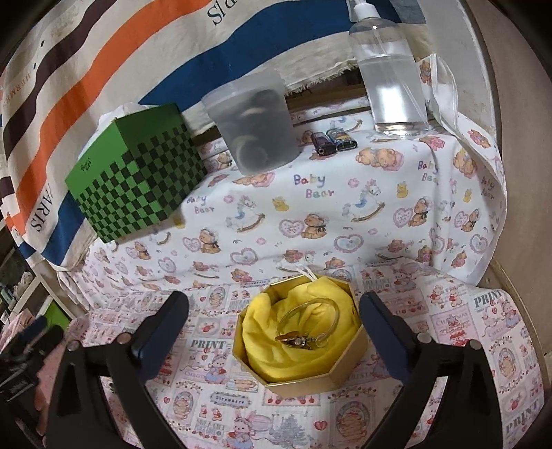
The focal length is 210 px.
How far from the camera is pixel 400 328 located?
70 millimetres

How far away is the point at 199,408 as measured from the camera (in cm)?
15.4

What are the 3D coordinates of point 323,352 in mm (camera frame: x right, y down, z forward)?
(40, 96, 148)

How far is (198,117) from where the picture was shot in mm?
264

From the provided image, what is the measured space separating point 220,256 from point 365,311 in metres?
0.212

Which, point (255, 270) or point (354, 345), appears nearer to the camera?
point (354, 345)

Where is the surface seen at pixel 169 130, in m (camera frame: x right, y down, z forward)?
(-0.143, -0.140, 0.239)

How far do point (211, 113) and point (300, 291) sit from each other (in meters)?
0.214

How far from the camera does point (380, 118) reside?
20.6 centimetres

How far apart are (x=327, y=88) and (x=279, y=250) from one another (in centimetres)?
27.4

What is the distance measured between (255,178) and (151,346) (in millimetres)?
188

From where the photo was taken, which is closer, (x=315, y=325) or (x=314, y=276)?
(x=315, y=325)

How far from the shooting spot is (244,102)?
17.6 centimetres

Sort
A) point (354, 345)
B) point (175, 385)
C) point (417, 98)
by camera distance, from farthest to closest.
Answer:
1. point (175, 385)
2. point (417, 98)
3. point (354, 345)

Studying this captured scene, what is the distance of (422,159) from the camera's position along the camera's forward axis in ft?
0.549

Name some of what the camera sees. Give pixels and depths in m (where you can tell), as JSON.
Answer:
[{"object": "green checkered box", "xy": [138, 180], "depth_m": 0.192}, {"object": "striped towel", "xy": [86, 86]}, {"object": "gold box", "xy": [328, 380], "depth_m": 0.126}, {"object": "yellow cloth", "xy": [276, 349], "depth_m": 0.179}]

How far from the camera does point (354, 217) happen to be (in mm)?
212

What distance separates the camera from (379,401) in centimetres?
11.7
